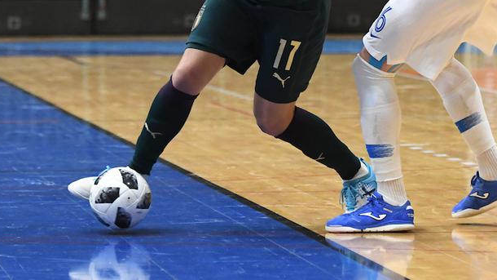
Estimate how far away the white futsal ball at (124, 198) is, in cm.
842.5
